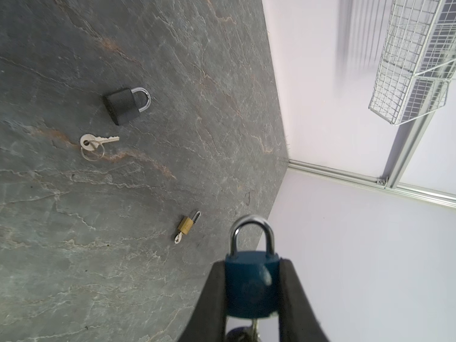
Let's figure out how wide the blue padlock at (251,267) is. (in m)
Roughly 0.023 meters

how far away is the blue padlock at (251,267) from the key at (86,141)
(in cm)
Roughly 22.1 centimeters

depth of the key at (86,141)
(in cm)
Roughly 21.2 centimeters

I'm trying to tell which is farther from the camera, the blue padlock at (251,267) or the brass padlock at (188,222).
The brass padlock

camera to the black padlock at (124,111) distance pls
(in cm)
Roughly 23.0 centimeters

